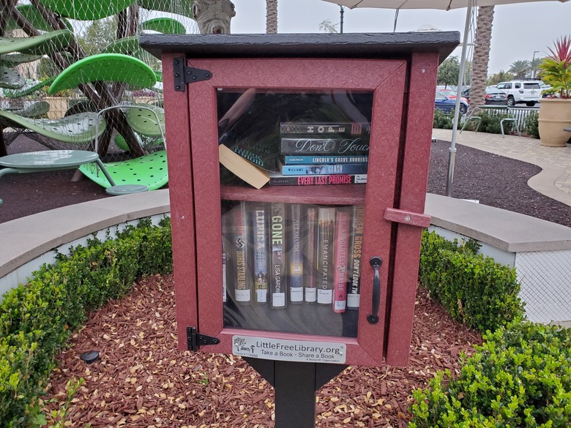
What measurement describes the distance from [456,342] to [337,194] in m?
1.78

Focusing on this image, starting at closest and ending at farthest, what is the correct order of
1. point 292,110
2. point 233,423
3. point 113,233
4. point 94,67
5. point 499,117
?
point 292,110 < point 233,423 < point 113,233 < point 94,67 < point 499,117

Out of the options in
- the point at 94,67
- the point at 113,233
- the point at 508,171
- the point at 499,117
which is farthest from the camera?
the point at 499,117

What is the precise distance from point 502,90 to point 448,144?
24427 millimetres

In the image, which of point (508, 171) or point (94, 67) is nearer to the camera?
point (94, 67)

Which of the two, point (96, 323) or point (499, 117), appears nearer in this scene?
point (96, 323)

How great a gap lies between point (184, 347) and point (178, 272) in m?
0.25

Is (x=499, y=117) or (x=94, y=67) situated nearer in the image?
(x=94, y=67)

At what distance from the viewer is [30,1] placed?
242 inches

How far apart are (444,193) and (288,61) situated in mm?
5064

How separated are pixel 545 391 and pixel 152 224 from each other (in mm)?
2848

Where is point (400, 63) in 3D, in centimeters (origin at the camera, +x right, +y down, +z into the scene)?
(27, -35, 101)

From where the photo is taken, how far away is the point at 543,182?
661 cm

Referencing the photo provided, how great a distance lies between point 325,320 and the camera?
131 centimetres

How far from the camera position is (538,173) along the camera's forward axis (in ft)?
24.3

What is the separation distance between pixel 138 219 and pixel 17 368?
181cm

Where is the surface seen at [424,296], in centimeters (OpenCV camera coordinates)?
(99, 58, 302)

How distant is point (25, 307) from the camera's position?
79.2 inches

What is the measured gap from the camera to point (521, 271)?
2.66m

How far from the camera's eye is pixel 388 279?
1181 mm

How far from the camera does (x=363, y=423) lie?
1940 mm

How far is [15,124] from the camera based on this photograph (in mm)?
5953

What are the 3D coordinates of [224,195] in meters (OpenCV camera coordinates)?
(-0.17, -0.05, 1.19)
